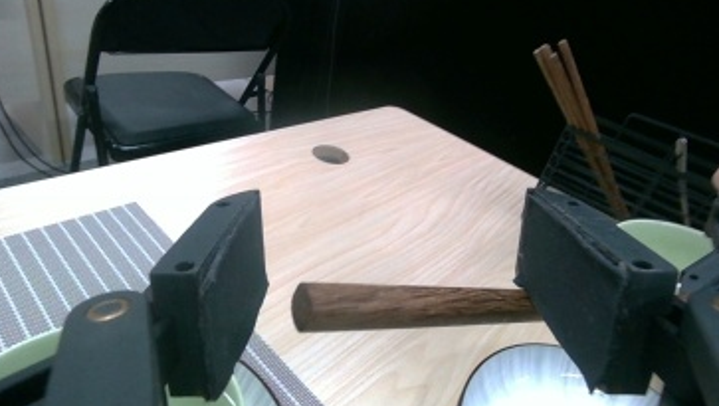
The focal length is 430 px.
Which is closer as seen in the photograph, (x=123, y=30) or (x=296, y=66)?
(x=123, y=30)

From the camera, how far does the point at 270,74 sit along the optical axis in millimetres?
1926

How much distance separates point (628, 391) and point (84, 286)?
33.9cm

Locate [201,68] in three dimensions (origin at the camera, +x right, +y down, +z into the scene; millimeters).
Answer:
(-624, -530, 1659)

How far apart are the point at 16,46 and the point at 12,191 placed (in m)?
1.12

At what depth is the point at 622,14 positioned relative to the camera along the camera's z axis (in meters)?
0.95

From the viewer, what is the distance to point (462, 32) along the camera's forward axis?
4.069ft

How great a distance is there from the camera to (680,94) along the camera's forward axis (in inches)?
36.05

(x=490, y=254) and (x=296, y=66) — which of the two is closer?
(x=490, y=254)

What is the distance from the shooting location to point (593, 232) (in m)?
0.08

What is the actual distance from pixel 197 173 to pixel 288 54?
3.929 ft

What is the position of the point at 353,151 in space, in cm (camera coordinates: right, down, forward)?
(-0.8, -7.0, 58.3)

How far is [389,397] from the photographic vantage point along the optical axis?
0.29m

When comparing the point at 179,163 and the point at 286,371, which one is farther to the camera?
the point at 179,163

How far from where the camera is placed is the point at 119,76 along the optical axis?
113.5 centimetres

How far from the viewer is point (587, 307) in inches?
3.00

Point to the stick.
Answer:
[405, 305]

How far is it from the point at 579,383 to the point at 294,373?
19.9 cm
